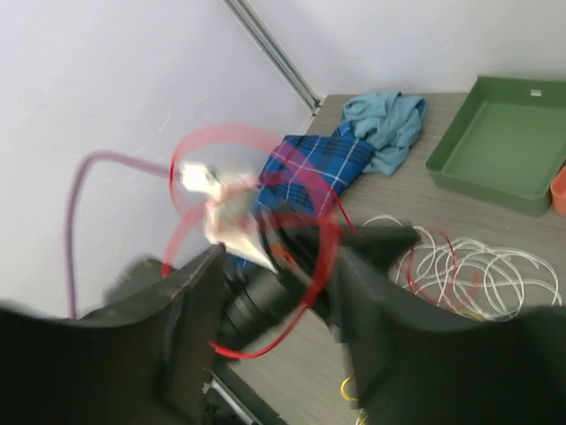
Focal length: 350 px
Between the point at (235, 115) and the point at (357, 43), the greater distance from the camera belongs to the point at (235, 115).
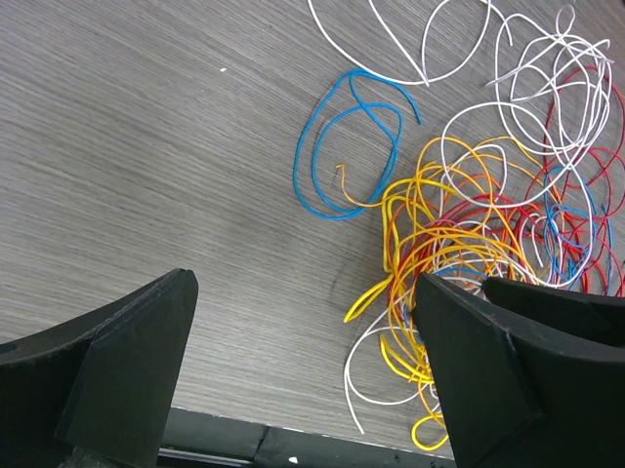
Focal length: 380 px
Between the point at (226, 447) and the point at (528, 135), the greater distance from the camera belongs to the point at (528, 135).
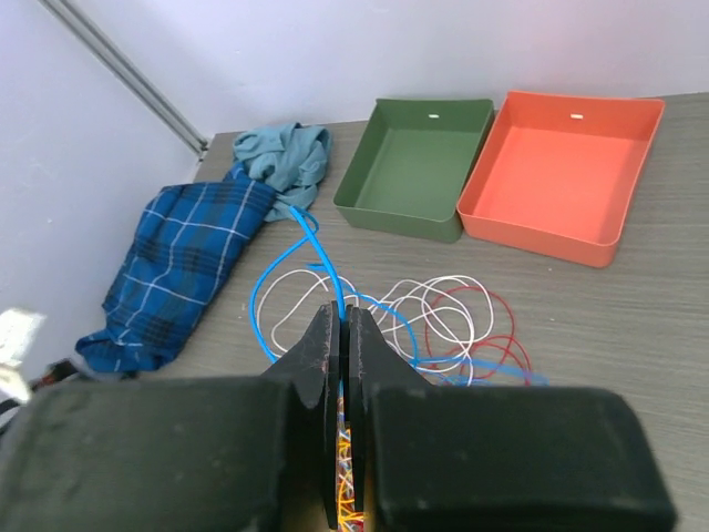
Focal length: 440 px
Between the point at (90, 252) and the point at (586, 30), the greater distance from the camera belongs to the point at (90, 252).
